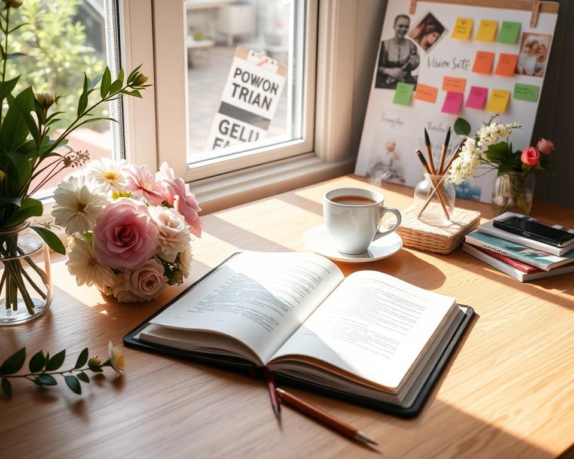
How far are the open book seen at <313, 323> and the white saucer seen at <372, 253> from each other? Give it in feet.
0.9 feet
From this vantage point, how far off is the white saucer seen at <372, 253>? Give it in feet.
5.0 feet
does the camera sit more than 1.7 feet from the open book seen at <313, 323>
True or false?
true
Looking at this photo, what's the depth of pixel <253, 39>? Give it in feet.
6.2 feet
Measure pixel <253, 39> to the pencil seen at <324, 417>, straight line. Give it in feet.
3.0 feet
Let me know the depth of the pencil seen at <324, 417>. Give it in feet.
3.8 feet
